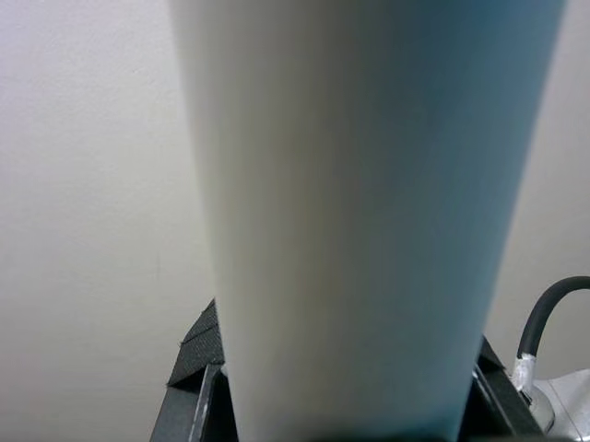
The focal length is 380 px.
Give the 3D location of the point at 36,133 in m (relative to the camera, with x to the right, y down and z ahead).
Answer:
(-0.266, -0.090, 0.385)

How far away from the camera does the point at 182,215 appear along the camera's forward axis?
428 mm

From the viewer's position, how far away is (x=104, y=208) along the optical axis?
1.356 feet

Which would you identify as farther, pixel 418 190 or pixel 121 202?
pixel 121 202

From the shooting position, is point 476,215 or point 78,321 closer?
point 476,215

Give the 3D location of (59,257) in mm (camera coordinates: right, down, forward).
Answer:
(-264, 40, 419)

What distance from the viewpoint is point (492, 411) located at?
0.206ft

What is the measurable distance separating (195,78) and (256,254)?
0.073 ft

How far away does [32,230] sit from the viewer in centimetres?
40.7

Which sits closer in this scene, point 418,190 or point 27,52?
point 418,190

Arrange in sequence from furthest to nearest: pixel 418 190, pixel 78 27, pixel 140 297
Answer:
pixel 140 297
pixel 78 27
pixel 418 190

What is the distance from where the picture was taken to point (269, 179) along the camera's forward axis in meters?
0.041

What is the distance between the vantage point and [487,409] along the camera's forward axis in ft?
0.209

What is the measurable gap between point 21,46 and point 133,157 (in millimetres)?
138

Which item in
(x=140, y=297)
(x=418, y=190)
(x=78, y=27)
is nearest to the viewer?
(x=418, y=190)

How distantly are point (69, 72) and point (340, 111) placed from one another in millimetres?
432

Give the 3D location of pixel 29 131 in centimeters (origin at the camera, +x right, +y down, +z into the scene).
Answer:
(-27.2, -9.2, 38.4)

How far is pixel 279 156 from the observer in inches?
1.56

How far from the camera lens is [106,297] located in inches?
17.27

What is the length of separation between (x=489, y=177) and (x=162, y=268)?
1.440 ft

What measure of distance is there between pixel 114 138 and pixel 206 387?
0.396 meters

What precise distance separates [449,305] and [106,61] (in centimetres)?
42.3

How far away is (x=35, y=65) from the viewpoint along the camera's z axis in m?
0.370
